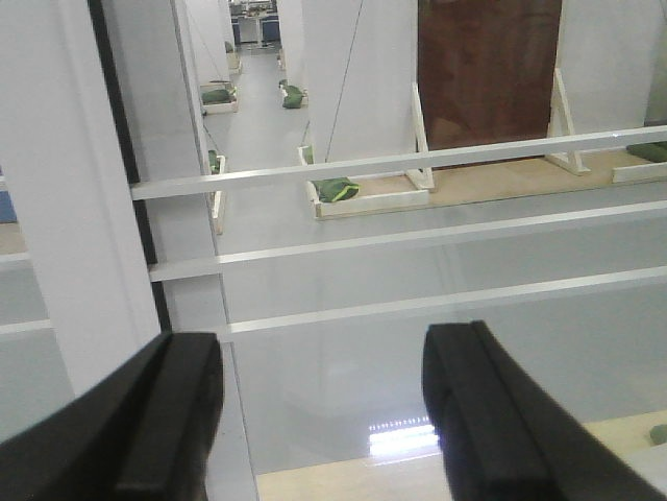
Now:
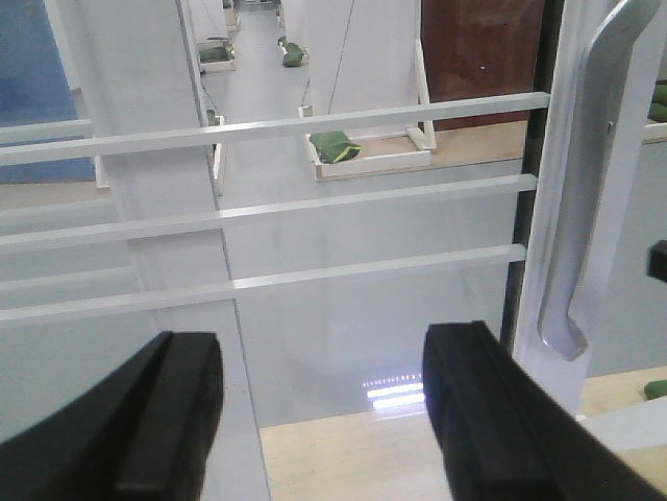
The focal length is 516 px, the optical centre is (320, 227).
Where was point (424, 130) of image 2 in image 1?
[422, 171]
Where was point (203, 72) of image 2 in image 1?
[205, 114]
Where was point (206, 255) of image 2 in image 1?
[205, 299]
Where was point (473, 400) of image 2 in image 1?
on the gripper
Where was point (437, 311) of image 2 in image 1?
hidden
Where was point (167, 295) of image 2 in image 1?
hidden
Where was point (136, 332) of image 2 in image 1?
hidden
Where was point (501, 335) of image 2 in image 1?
hidden
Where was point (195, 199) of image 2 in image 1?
[194, 244]
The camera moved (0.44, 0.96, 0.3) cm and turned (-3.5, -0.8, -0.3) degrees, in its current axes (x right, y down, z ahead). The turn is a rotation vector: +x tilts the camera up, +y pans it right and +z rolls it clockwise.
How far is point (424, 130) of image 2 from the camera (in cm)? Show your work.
In image 1: (422, 171)
Lens distortion: small
Without the rotation = (422, 171) rotated by (3.5, 0.8, 0.3) degrees = (431, 139)
Parallax in y = 139 - 130 = 9 px, too small to triangulate
Depth by eye ~ 39.0 cm
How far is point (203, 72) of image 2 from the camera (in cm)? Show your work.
In image 1: (205, 114)
Lens distortion: small
Without the rotation = (205, 114) rotated by (3.5, 0.8, 0.3) degrees = (212, 80)
Parallax in x = 212 - 203 = 9 px, too small to triangulate
Depth by eye ~ 46.0 cm
